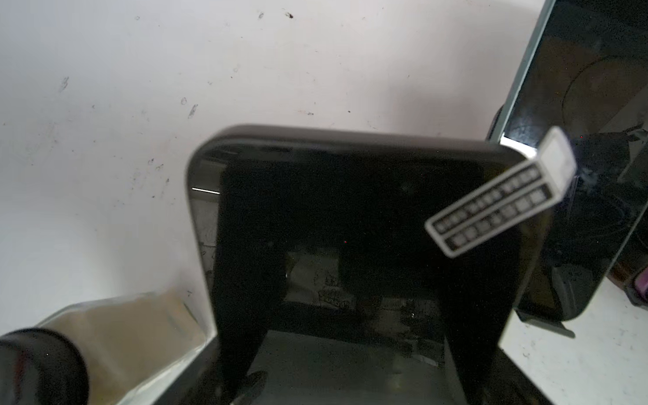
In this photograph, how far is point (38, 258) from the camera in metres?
0.213

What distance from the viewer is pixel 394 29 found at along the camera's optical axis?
23.9cm

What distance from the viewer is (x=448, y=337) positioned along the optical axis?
0.233 ft

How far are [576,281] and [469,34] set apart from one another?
201 mm

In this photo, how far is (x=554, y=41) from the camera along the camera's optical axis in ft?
0.341

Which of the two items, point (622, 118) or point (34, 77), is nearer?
point (622, 118)

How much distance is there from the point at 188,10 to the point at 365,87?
0.526 feet

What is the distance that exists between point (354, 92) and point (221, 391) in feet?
0.654

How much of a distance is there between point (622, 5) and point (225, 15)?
0.842 feet

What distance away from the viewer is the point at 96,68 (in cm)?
23.6

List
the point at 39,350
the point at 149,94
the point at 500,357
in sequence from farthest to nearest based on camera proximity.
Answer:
the point at 149,94, the point at 39,350, the point at 500,357

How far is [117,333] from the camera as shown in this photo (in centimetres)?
13.5

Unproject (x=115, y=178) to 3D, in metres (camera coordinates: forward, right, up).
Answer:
(0.221, -0.145, 0.017)

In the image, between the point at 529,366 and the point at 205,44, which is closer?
the point at 529,366

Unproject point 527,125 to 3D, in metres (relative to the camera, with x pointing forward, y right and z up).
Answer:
(0.117, 0.087, 0.031)

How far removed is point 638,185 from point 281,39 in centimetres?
24.2

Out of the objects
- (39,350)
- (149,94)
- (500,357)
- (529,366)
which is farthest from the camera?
(149,94)

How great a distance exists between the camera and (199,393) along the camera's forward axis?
7.9 cm

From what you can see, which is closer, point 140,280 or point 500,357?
point 500,357

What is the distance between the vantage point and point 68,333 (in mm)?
118

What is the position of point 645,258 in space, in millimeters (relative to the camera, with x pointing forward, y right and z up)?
(193, 225, -36)

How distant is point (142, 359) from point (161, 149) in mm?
135

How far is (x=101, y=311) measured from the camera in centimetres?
13.7
